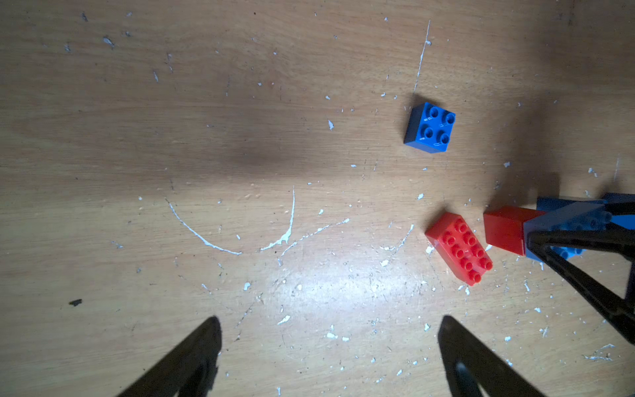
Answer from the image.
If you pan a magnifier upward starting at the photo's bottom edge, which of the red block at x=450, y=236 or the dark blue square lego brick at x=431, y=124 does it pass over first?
the red block
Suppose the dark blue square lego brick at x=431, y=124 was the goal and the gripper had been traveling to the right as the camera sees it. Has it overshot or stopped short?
stopped short
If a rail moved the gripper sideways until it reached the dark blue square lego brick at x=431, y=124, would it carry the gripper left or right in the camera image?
right
